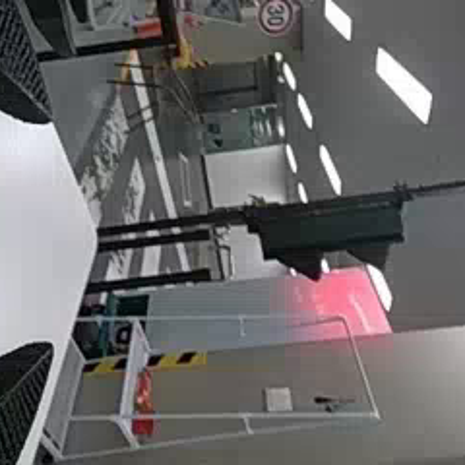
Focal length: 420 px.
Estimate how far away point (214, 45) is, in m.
5.795
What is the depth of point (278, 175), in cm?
795.7
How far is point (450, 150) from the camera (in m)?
3.140
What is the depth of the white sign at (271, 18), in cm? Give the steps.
Physical span: about 47.6 cm
Edge pixels: (258, 18), (293, 18)
Span in pixels = 293 - 258 = 35 px
Distance = focal length * physical span / span in pixels = 420 * 47.6 / 35 = 571.2 cm
